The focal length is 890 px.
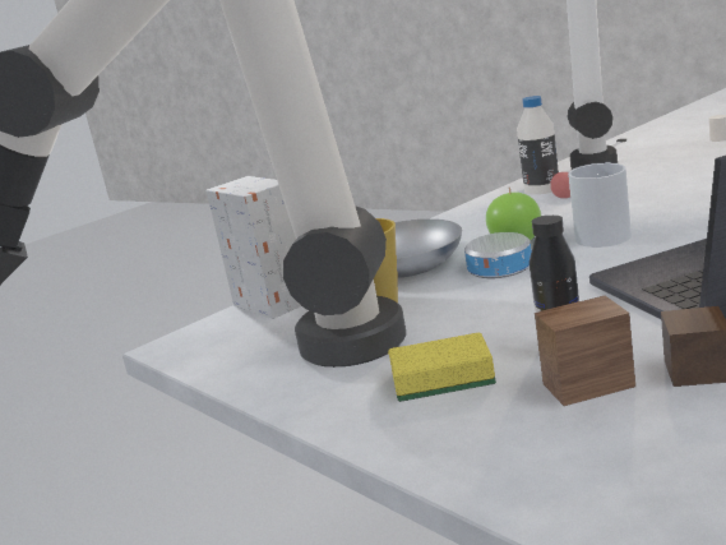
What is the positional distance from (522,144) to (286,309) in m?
0.52

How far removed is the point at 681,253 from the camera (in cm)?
106.4

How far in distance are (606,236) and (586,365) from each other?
40.3 centimetres

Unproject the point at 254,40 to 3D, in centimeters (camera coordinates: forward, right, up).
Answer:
(87.5, -10.7, 22.8)

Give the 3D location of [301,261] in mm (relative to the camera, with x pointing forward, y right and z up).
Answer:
(936, -64, 12)

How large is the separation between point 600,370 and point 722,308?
15.9 cm

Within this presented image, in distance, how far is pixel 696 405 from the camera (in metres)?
0.77

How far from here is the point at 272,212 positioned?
1105 mm

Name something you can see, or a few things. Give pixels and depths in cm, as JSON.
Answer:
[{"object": "cylinder", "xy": [717, 128], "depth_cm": 154.5}, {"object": "sponge", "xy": [442, 366], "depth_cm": 85.7}, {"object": "block", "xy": [697, 346], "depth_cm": 78.4}]

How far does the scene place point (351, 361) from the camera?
957mm

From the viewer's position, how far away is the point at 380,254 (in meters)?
0.99

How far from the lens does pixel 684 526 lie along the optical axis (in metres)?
0.62

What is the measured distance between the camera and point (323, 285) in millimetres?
941

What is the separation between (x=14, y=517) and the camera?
2447mm

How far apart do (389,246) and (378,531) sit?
3.978ft
